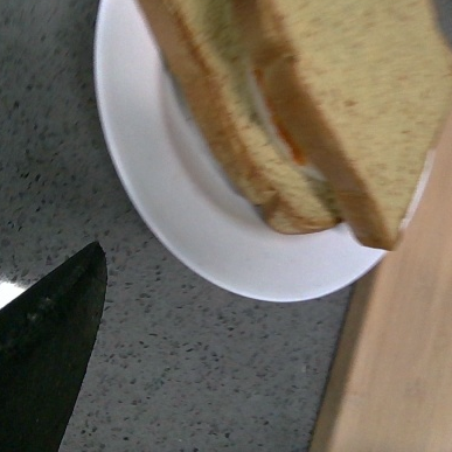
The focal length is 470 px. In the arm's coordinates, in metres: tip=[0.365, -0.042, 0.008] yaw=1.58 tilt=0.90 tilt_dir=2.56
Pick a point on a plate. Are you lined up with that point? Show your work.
Plate: pixel (133, 131)
Where the gripper would land if lowered vertically: (114, 268)
Gap right in the picture: about -0.010 m, after correcting for the viewing angle (in raw pixels, the point is right of the landing spot)
Gap up in the picture: about 0.049 m
Picture right, in the arm's axes = (cos(yaw), sin(yaw)) = (cos(1.58), sin(1.58)) = (-0.009, 1.000)
Picture up, in the arm's axes = (-sin(yaw), cos(yaw)) = (-1.000, -0.009)
Move = gap right * picture right + gap up * picture up = -0.010 * (-0.009, 1.000) + 0.049 * (-1.000, -0.009) = (-0.049, -0.010) m
Goal = tip + move = (0.365, -0.042) + (-0.049, -0.010) = (0.316, -0.052) m
Length of the move = sqrt((-0.049)^2 + (-0.010)^2) = 0.050 m
Lined up (within 0.02 m)? 0.050 >= 0.02, so no
